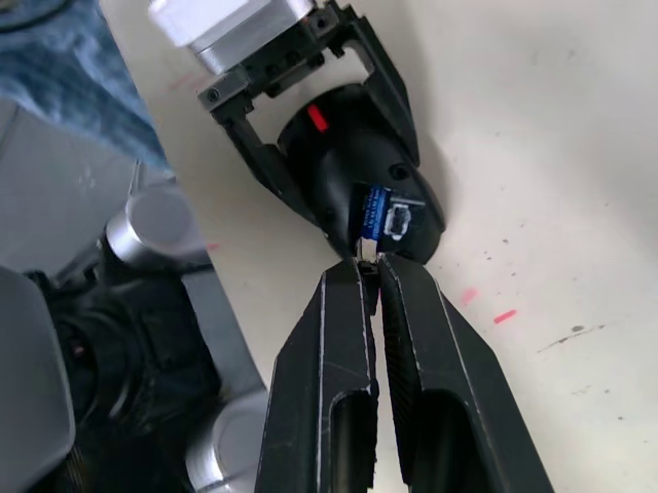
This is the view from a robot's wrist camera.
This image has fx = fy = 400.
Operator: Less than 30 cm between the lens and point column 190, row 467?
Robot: No
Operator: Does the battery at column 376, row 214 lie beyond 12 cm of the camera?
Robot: Yes
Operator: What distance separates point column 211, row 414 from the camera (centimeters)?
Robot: 40.6
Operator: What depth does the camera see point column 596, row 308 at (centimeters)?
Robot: 18.8
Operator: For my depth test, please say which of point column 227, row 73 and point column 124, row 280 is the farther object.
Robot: point column 124, row 280
